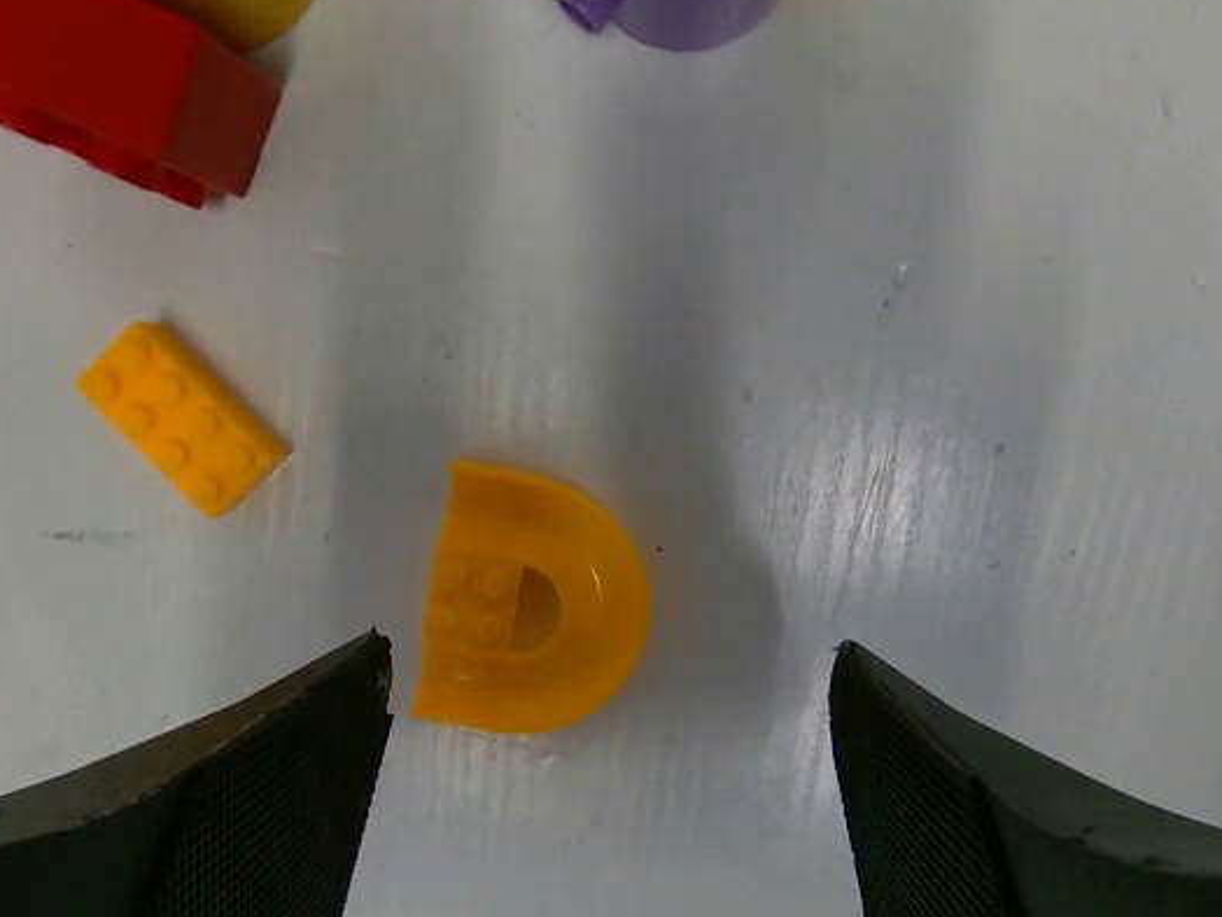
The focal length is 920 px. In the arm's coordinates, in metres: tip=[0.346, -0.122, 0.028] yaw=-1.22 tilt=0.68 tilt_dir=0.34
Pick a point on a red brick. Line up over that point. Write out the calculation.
Red brick: at (99, 80)
Going straight down, the gripper lands at: (610, 630)
Gap right in the image ≈ -0.069 m
Gap up in the image ≈ 0.086 m
Image right, in the arm's axes = (cos(yaw), sin(yaw)) = (cos(-1.22), sin(-1.22)) = (0.344, -0.939)
Image up, in the arm's axes = (-sin(yaw), cos(yaw)) = (0.939, 0.344)
Move = gap right × image right + gap up × image up = -0.069 × (0.344, -0.939) + 0.086 × (0.939, 0.344) = (0.057, 0.094) m
New position = tip + move = (0.346, -0.122) + (0.057, 0.094) = (0.403, -0.028) m
Length of the move = √(0.057² + 0.094²) = 0.110 m
Already lined up (within 0.02 m)? 0.110 ≥ 0.02, so no
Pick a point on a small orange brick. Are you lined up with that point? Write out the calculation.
Small orange brick: at (183, 418)
Going straight down, the gripper lands at: (610, 630)
Gap right in the image ≈ -0.072 m
Gap up in the image ≈ 0.038 m
Image right, in the arm's axes = (cos(yaw), sin(yaw)) = (cos(-1.22), sin(-1.22)) = (0.344, -0.939)
Image up, in the arm's axes = (-sin(yaw), cos(yaw)) = (0.939, 0.344)
Move = gap right × image right + gap up × image up = -0.072 × (0.344, -0.939) + 0.038 × (0.939, 0.344) = (0.011, 0.081) m
New position = tip + move = (0.346, -0.122) + (0.011, 0.081) = (0.357, -0.041) m
Length of the move = √(0.011² + 0.081²) = 0.082 m
Lined up (within 0.02 m)? 0.082 ≥ 0.02, so no
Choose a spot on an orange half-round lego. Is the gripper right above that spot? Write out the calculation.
Orange half-round lego: at (530, 598)
Going straight down, the gripper lands at: (610, 630)
Gap right in the image ≈ -0.014 m
Gap up in the image ≈ 0.005 m
Image right, in the arm's axes = (cos(yaw), sin(yaw)) = (cos(-1.22), sin(-1.22)) = (0.344, -0.939)
Image up, in the arm's axes = (-sin(yaw), cos(yaw)) = (0.939, 0.344)
Move = gap right × image right + gap up × image up = -0.014 × (0.344, -0.939) + 0.005 × (0.939, 0.344) = (0.000, 0.015) m
New position = tip + move = (0.346, -0.122) + (0.000, 0.015) = (0.346, -0.107) m
Length of the move = √(0.000² + 0.015²) = 0.015 m
Lined up (within 0.02 m)? 0.015 < 0.02, so yes
